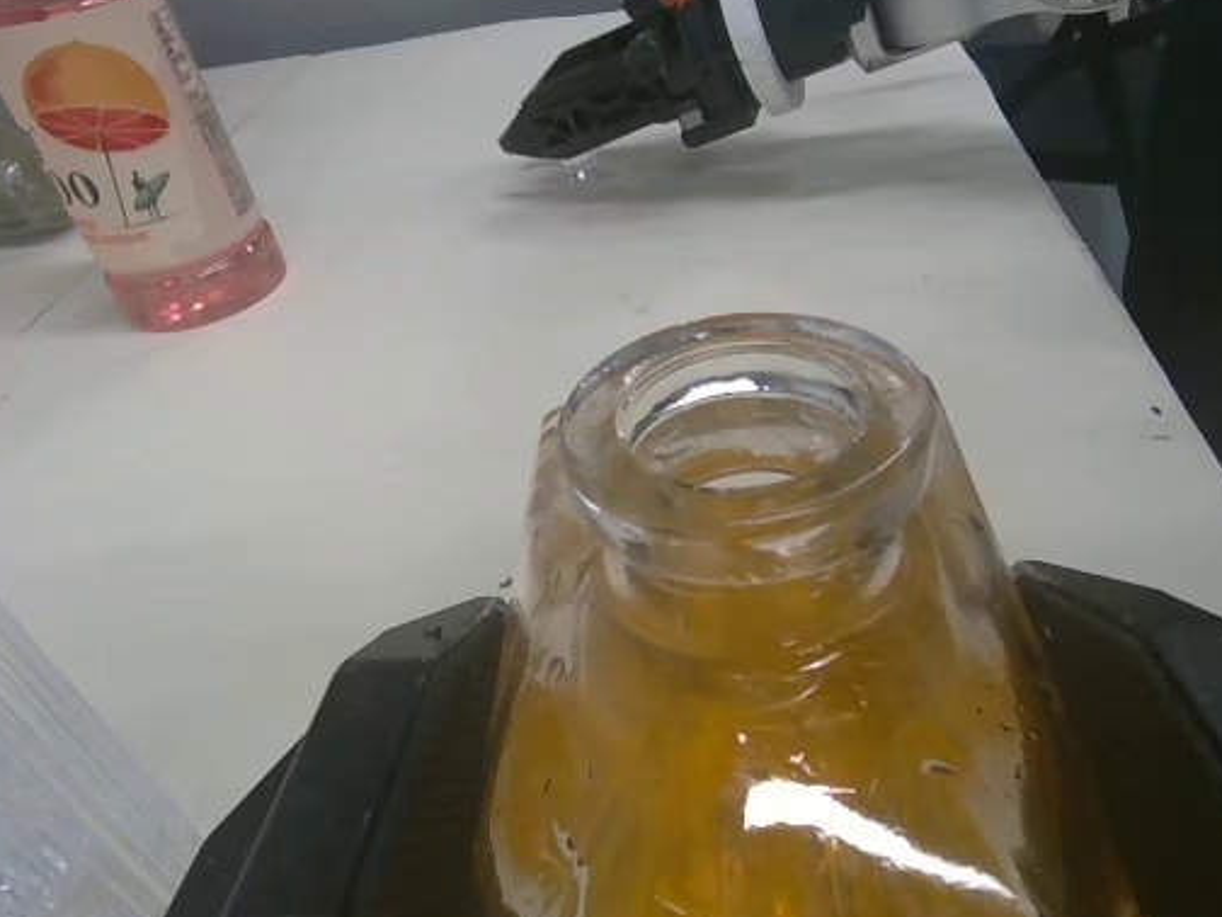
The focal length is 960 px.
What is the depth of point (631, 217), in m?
0.371
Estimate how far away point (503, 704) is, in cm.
8.8
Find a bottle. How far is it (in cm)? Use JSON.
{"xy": [73, 30], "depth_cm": 29.1}
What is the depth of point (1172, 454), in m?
0.231
